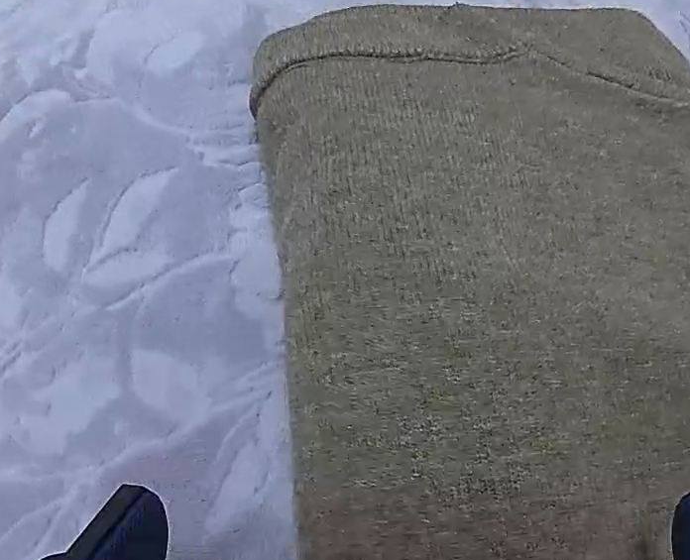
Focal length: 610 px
**Find the depth of the point at [577, 235]. [centimetres]**
15.6 centimeters.

**Find the distance between the point at [311, 50] and the point at [577, 235]. [centimetres]**
10.4 centimeters.

**Assess if the point at [311, 50] is at a larger distance from the camera than the point at [559, 366]. Answer yes or no.**
Yes.

